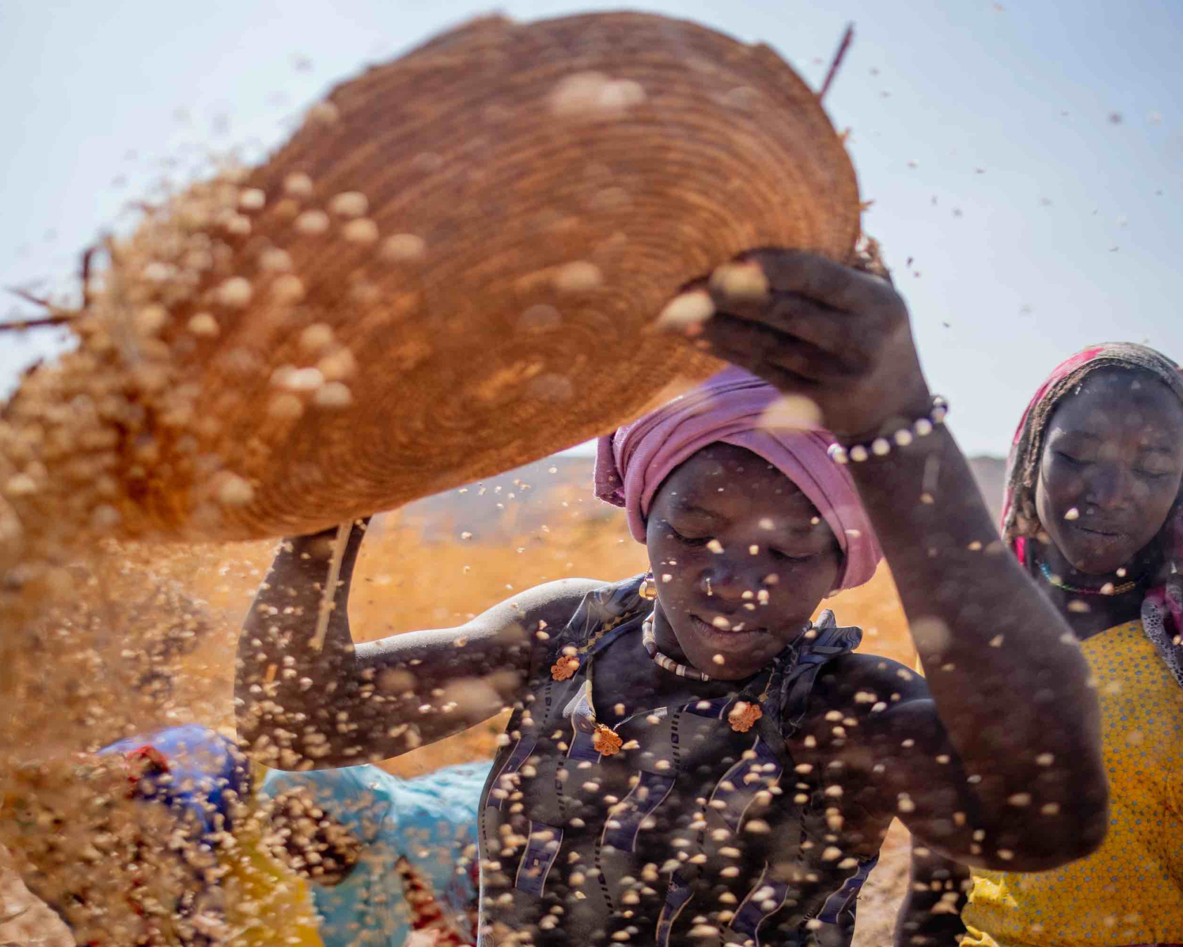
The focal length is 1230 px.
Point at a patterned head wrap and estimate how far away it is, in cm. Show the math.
Pixel: (747, 430)
Edge pixels: (602, 437), (860, 501)
Size in pixels = sqrt((860 - 602)**2 + (501 - 437)**2) = 266 px
Physical size ~ 19.7 cm
Distance = focal length * physical size / size in pixels = 1230 * 19.7 / 266 = 91.1 cm
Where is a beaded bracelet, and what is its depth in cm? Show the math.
Pixel: (897, 437)
Edge pixels: (834, 462), (948, 411)
Size in pixels = sqrt((948 - 834)**2 + (462 - 411)**2) = 125 px
Physical size ~ 6.9 cm
Distance = focal length * physical size / size in pixels = 1230 * 6.9 / 125 = 67.9 cm
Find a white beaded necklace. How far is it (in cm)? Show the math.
Pixel: (665, 658)
Edge pixels: (641, 623), (695, 680)
Size in pixels = sqrt((695 - 641)**2 + (680 - 623)**2) = 79 px
Physical size ~ 6.5 cm
Distance = focal length * physical size / size in pixels = 1230 * 6.5 / 79 = 101.2 cm
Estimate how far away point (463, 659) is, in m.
1.058
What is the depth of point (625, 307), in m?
0.650
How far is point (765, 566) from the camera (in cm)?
91.4
